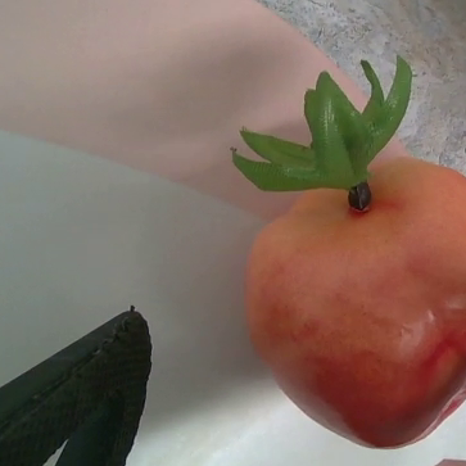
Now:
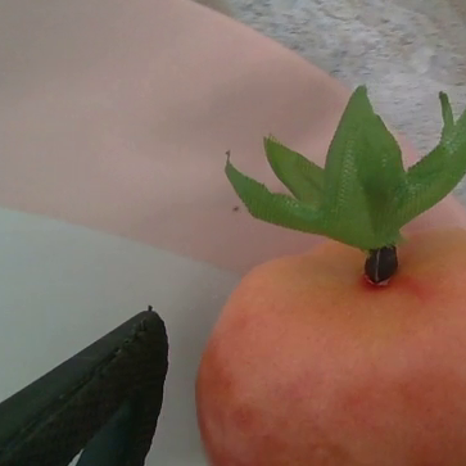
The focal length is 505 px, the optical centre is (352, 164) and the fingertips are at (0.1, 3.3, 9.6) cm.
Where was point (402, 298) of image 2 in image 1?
[384, 213]
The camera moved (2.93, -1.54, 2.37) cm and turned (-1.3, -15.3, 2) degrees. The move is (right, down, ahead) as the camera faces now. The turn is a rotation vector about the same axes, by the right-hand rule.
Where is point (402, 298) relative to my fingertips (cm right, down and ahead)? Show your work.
Same point in image 1: (384, 213)
Lens distortion: small
With the camera's turn undone = (384, 213) rotated by (1.3, 15.3, -2) degrees = (527, 200)
Disparity in x = 527 - 402 = 125 px
Pixels from centre = 527 - 352 = 175 px
Depth = (focal length · move right - pixels from centre · move ahead) / disparity = (505 · 2.93 - 175 · 2.37) / 125 = (1479.65 - 414.75) / 125 = 1064.9 / 125 = 8.5 cm
Right of the camera = (x - centre x) · depth / focal length = (402 - 352) · 8.5 / 505 = 0.8 cm
Down from the camera = (y - centre y) · depth / focal length = (298 - 164) · 8.5 / 505 = 2.3 cm
From the fingertips = (right, down, depth) - fingertips = (0.8, 2.3, 8.5) - (0.1, 3.3, 9.6) = (0.7, -1.0, -1.1) cm
Between the fingers? maybe
